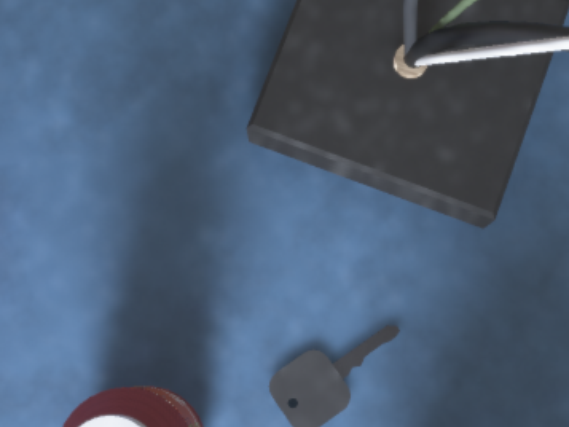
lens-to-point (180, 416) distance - 41.6 cm.
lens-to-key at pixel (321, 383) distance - 47.9 cm.
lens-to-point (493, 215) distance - 46.1 cm.
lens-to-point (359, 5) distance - 47.1 cm.
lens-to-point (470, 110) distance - 46.5 cm.
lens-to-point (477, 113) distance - 46.5 cm.
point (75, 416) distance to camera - 40.5 cm.
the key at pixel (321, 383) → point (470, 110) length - 12.4 cm.
